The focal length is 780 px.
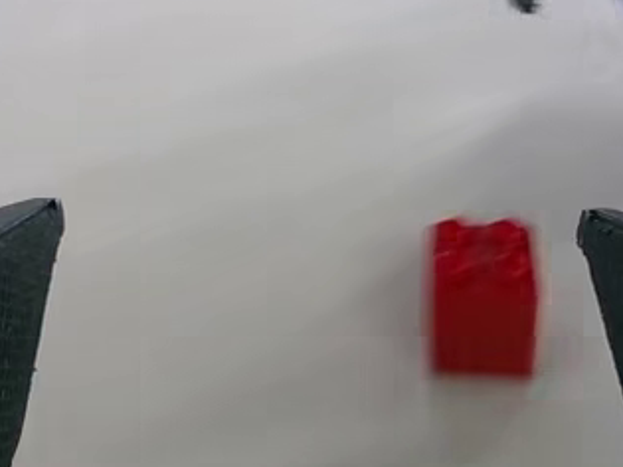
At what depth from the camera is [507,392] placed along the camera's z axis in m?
0.242

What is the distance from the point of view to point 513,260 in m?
0.234

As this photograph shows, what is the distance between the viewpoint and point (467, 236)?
243 millimetres

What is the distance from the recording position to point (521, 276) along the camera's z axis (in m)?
0.228

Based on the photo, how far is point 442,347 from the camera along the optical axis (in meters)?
0.246

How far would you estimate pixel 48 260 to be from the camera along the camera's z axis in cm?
9.7

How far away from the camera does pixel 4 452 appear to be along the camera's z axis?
0.079 m

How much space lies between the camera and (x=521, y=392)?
0.793ft
